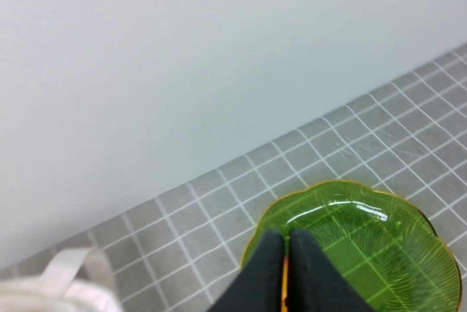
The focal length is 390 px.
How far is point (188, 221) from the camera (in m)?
0.53
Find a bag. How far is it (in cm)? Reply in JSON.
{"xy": [52, 291], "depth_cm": 36.8}
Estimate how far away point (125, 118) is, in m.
0.43
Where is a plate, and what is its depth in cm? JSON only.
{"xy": [385, 249], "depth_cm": 50.4}
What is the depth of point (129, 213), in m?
0.54
